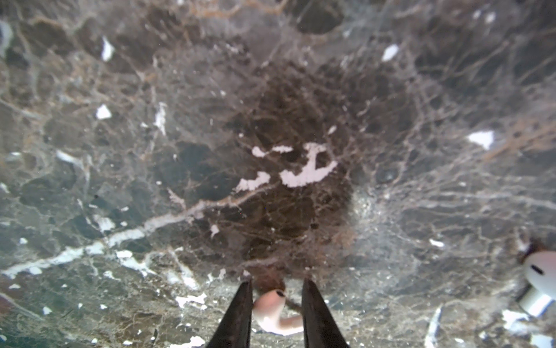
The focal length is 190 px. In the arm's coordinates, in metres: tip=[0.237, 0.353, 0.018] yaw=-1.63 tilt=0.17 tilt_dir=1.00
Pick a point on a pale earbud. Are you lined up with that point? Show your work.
Pale earbud: pixel (269, 307)
Where the gripper would land: (274, 290)
Offset right in the picture ~ -0.002 m
Offset up in the picture ~ -0.007 m
Picture right, in the arm's axes = (cos(yaw), sin(yaw)) = (cos(-1.63), sin(-1.63)) = (-0.059, -0.998)
Picture up, in the arm's axes = (-sin(yaw), cos(yaw)) = (0.998, -0.059)
Move = offset right * picture right + offset up * picture up = -0.002 * (-0.059, -0.998) + (-0.007) * (0.998, -0.059) = (-0.007, 0.002) m
New position = tip + move = (0.237, 0.353) + (-0.007, 0.002) = (0.230, 0.355) m
Distance to move = sqrt((-0.007)**2 + 0.002**2) = 0.007 m
Lined up (within 0.02 m)? 0.007 < 0.02, so yes
